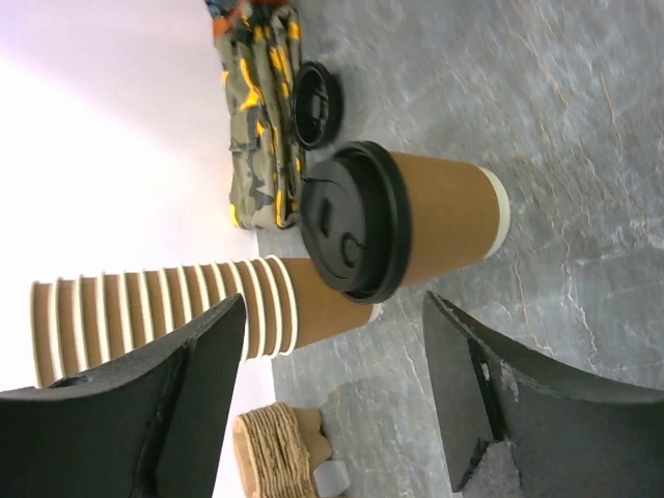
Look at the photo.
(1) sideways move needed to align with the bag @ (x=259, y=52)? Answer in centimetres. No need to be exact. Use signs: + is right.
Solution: -9
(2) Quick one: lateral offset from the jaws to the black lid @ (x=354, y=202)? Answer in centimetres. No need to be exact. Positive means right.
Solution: 1
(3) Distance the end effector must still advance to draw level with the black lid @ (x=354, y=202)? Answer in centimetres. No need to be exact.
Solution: 6
